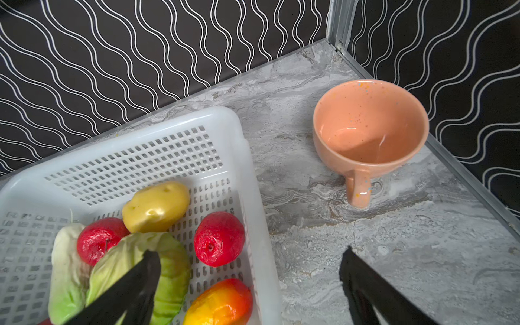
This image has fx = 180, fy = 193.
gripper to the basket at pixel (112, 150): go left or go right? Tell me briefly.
Hmm, left.
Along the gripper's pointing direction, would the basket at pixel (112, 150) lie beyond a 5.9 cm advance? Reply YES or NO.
YES.
